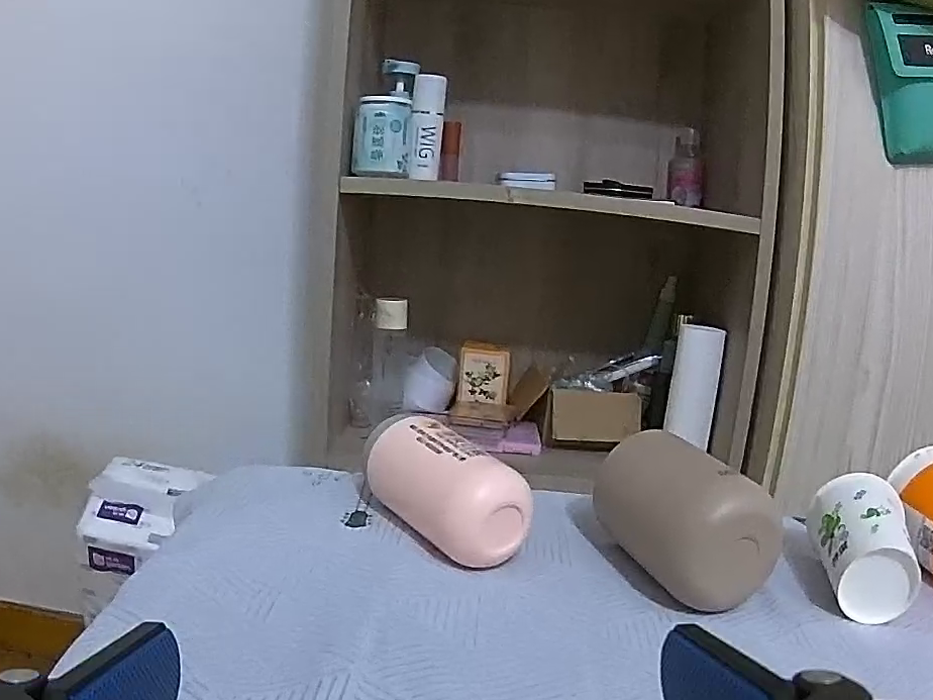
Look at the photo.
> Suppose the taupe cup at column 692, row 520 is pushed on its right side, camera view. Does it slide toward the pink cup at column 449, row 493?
Yes
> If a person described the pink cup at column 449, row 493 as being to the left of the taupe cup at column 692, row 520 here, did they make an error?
No
